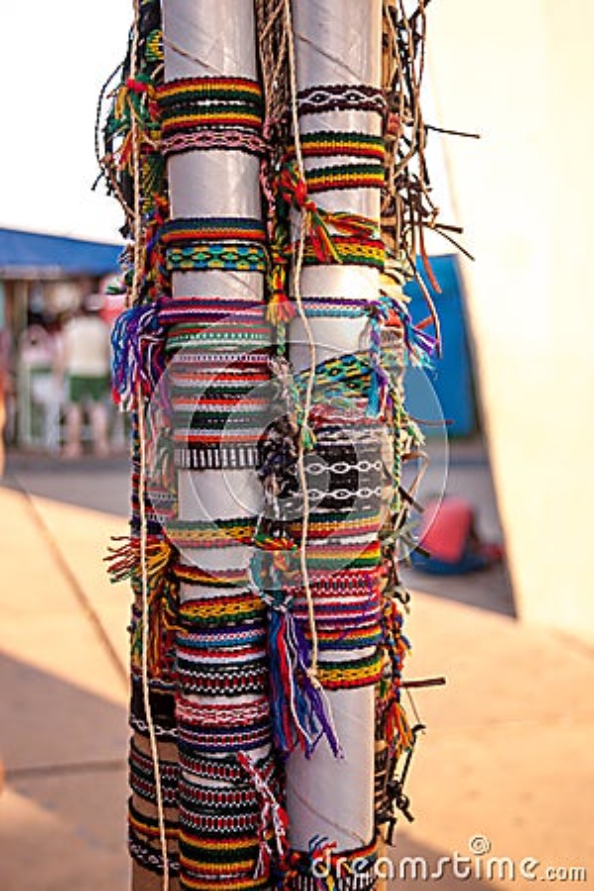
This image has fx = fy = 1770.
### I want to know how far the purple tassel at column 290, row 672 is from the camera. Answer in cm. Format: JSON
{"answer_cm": 99.2}

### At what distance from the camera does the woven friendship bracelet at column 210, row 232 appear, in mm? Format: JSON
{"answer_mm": 977}

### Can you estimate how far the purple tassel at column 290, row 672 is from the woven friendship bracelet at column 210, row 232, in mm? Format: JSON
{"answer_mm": 248}

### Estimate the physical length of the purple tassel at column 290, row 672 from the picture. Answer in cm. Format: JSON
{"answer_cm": 11.8}

